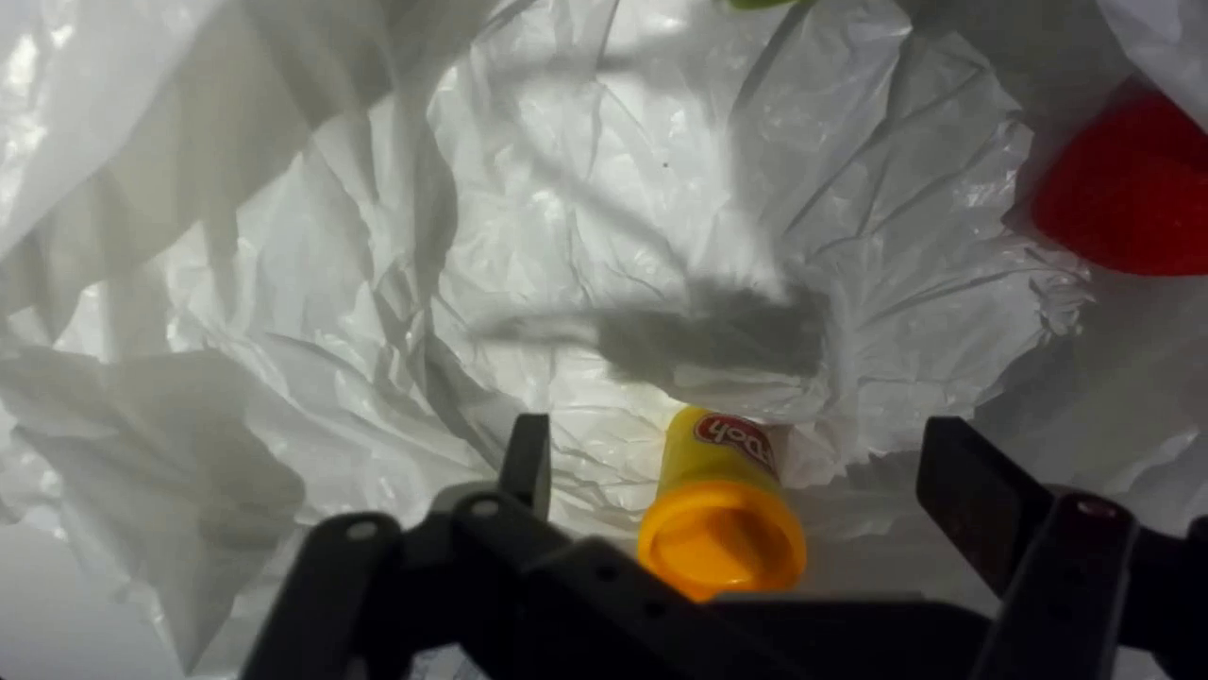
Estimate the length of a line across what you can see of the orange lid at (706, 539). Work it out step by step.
Physical size ~ 5.0 cm
Edge pixels: (638, 549), (800, 527)
Size in the image = sqrt((800 - 638)**2 + (549 - 527)**2) = 163 px
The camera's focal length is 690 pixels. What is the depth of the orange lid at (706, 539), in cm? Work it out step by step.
Depth = focal length * physical size / size in the image = 690 * 5.0 / 163 = 21.2 cm
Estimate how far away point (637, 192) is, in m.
0.209
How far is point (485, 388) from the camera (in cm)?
25.6
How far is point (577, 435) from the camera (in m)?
0.260
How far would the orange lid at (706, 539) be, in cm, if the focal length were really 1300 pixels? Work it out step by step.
Depth = focal length * physical size / size in the image = 1300 * 5.0 / 163 = 39.9 cm
